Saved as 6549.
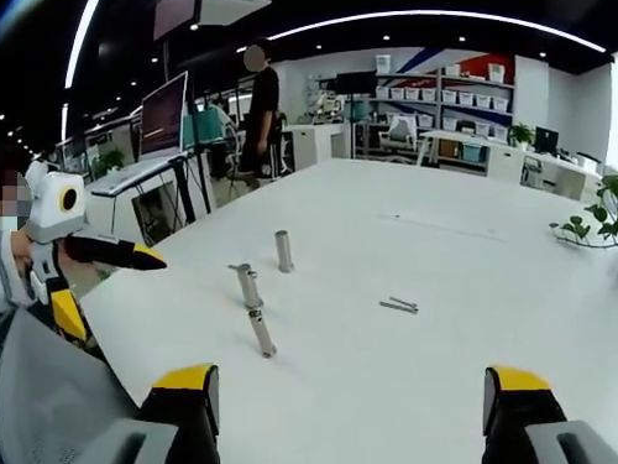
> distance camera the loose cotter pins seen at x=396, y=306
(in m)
About 0.323 m from the camera.
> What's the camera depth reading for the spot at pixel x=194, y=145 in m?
About 1.763 m.
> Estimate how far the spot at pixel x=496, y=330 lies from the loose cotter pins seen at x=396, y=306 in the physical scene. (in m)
Approximately 0.142 m.
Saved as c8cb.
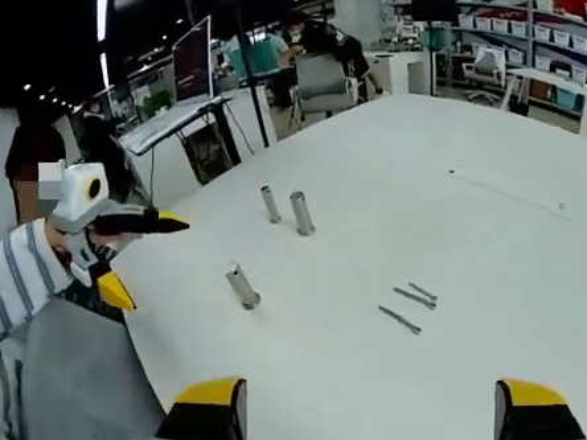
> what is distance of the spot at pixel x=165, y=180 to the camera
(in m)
Roughly 2.010 m.
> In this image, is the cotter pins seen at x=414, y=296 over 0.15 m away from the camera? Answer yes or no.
Yes
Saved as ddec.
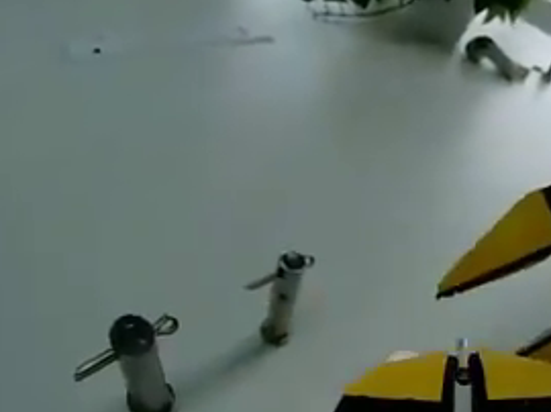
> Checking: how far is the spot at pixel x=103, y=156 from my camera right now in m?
Somewhere near 0.331 m.
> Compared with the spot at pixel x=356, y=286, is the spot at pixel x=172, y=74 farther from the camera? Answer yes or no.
Yes
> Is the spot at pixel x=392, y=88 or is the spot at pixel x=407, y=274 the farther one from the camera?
The spot at pixel x=392, y=88 sits farther back.
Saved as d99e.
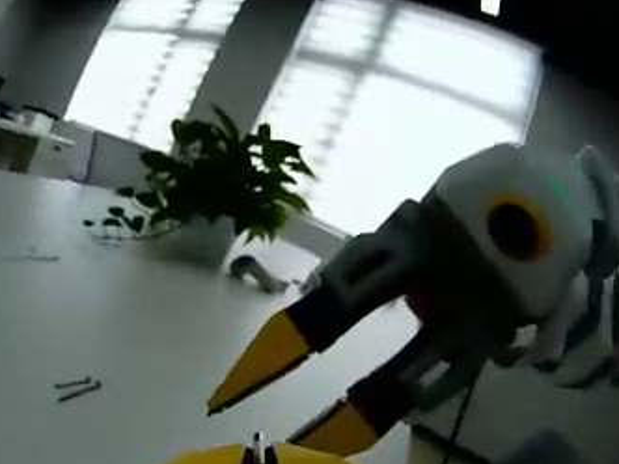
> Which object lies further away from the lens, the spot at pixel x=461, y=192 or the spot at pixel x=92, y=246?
The spot at pixel x=92, y=246, by depth.
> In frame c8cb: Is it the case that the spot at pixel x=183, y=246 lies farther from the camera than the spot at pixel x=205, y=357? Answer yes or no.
Yes
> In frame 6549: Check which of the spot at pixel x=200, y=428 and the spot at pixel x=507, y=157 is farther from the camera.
It's the spot at pixel x=507, y=157.
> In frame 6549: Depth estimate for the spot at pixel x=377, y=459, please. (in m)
The camera is 0.151 m from the spot at pixel x=377, y=459.
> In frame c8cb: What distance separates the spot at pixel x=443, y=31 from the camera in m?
About 3.148 m from the camera.
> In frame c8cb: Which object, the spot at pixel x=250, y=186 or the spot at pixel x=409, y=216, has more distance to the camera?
That would be the spot at pixel x=250, y=186.
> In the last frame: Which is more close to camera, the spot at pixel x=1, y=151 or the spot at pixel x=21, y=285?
It looks like the spot at pixel x=21, y=285 is nearer.
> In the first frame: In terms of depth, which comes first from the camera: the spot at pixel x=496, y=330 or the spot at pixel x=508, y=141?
The spot at pixel x=496, y=330, I think.
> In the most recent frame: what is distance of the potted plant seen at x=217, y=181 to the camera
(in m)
Around 0.883 m.
